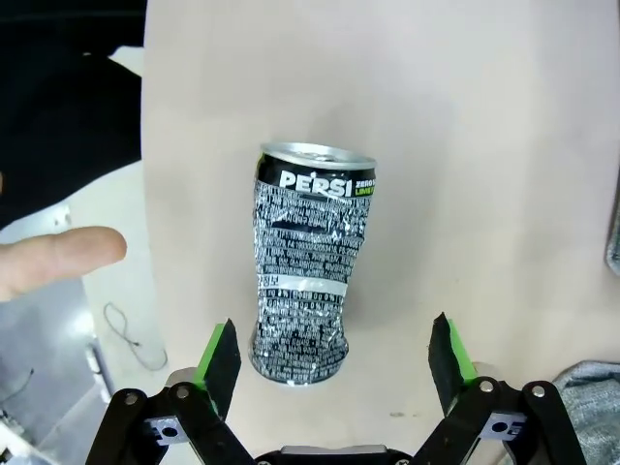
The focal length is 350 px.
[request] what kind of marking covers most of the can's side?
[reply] dense rows of small white print
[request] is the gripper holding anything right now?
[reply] no, it's empty
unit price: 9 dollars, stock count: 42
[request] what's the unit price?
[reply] 9 dollars
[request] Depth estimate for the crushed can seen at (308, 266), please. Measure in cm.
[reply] About 14.0 centimeters.
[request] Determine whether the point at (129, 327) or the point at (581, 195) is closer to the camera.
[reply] The point at (581, 195).
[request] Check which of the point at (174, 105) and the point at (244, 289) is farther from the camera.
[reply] The point at (244, 289).
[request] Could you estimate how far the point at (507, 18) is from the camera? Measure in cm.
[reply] About 13.2 centimeters.
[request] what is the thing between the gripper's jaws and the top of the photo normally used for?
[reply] it's normally used to hold a drink.
